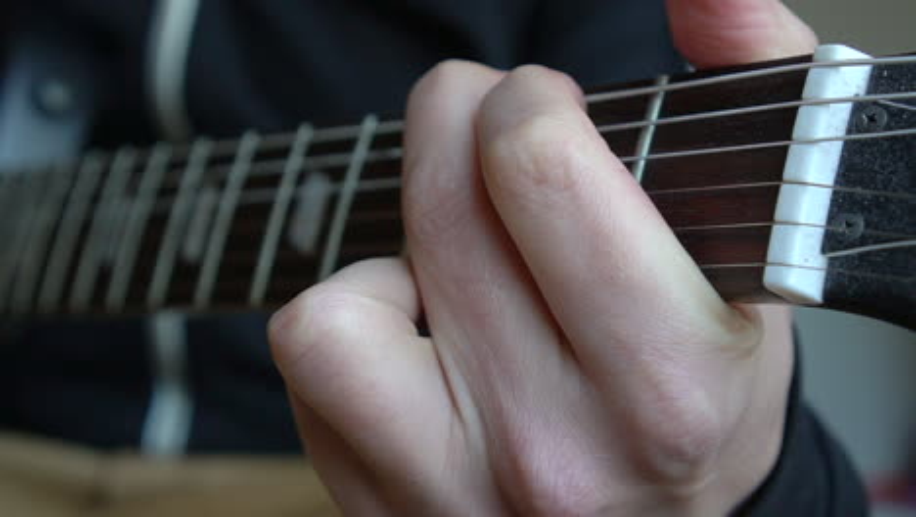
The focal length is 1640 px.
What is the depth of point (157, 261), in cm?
44.7
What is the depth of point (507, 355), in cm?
31.0
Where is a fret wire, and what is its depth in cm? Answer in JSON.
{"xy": [278, 214], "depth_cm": 40.3}
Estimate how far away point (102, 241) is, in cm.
48.5
